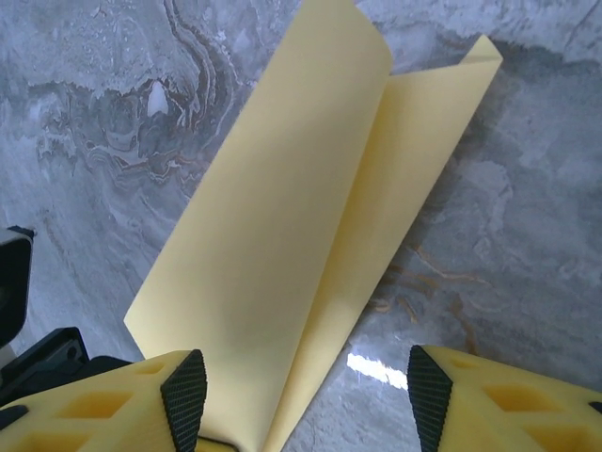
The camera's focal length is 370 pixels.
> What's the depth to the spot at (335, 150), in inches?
3.8in
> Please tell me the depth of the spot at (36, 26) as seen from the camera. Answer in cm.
32.2cm
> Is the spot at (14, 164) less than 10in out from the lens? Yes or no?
No
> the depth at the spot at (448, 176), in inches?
3.7in
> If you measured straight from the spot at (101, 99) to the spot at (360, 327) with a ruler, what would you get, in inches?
8.9in
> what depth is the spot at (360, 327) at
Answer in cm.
11.5cm
